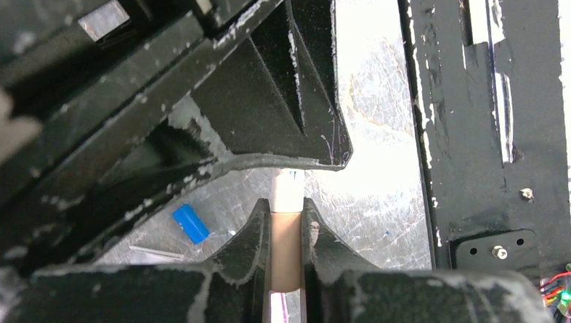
In camera coordinates, the point at [418, 210] has a depth of 25.9 centimetres.
The distance from the camera to the point at [373, 24] is 23.9 centimetres.
The camera's distance to the point at [213, 89] comes out to 7.3 centimetres.
The distance from the point at [418, 210] to the point at [428, 117] is 7.7 centimetres.
From where the picture was taken, the point at [477, 36] is about 24.0 centimetres away.
The distance between the lens and the point at [283, 313] is 25.3 centimetres.
